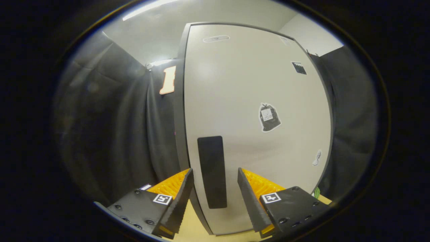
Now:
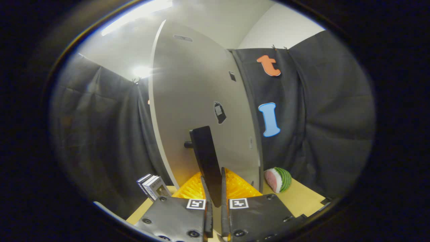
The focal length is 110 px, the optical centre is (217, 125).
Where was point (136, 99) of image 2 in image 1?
[145, 87]
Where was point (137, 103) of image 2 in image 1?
[146, 92]
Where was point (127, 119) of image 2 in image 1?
[131, 109]
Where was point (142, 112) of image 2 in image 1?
[150, 103]
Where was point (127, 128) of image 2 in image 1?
[128, 120]
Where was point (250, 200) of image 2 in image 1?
on the gripper
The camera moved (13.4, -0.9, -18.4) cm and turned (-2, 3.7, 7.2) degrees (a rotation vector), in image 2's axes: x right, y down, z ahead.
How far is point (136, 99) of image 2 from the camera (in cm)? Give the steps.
Match in image 1: (145, 87)
Lens distortion: too large to triangulate
Depth ≈ 85.1 cm
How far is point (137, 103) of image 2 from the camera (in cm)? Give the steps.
Match in image 1: (146, 92)
Lens distortion: too large to triangulate
Depth ≈ 86.7 cm
